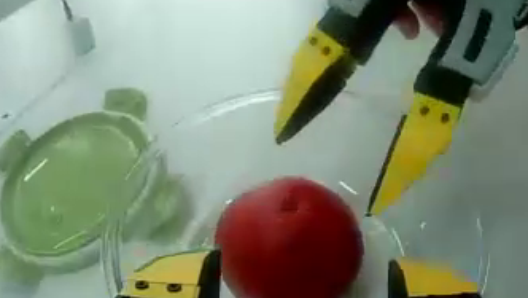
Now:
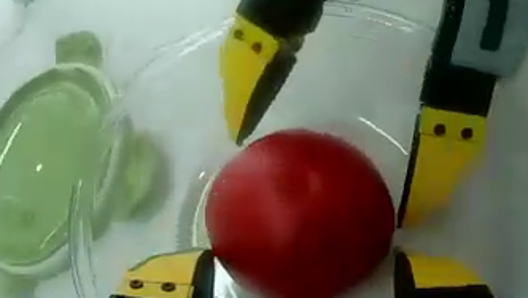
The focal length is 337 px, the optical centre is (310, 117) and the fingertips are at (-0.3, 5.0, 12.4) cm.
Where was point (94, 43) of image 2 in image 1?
[142, 100]
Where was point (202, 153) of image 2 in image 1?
[222, 196]
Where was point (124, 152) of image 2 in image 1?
[156, 185]
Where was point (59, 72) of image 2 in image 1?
[105, 116]
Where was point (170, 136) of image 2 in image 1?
[197, 178]
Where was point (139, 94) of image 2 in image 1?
[175, 141]
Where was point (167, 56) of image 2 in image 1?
[205, 114]
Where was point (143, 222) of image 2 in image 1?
[162, 244]
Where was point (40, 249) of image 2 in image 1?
[62, 244]
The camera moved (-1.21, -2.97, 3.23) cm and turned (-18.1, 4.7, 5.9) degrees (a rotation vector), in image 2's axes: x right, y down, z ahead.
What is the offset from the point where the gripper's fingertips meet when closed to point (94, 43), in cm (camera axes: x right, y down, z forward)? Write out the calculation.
In image 1: (142, 100)
Lens distortion: too large to triangulate
Depth ≈ 21.9 cm
Right of the camera ≈ -16.8 cm
Down from the camera ≈ -5.7 cm
From the fingertips = (right, down, depth) − fingertips = (-16.8, -5.7, 21.9) − (-0.3, 5.0, 12.4) = (-16.5, -10.7, 9.5) cm
Would the fingertips close on that exact spot? no
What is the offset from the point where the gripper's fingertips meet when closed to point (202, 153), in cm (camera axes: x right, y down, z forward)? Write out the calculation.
In image 1: (222, 196)
Lens distortion: small
Without the rotation = (222, 196) rotated by (18.1, -4.7, -5.9) degrees = (198, 99)
Disparity in y = 99 − 153 = -54 px
Pixels from centre = 99 − 117 = -18 px
Depth = (focal length × move down − pixels from centre × move ahead) / disparity = (337 × (-2.97) − (-18) × 3.23) / (-54) = (-1000.89 − (-58.14)) / (-54) = -942.75 / (-54) = 17.5 cm
Right of the camera ≈ -5.8 cm
Down from the camera ≈ 1.9 cm
From the fingertips = (right, down, depth) − fingertips = (-5.8, 1.9, 17.5) − (-0.3, 5.0, 12.4) = (-5.5, -3.1, 5.1) cm
Would the fingertips close on that exact spot? no
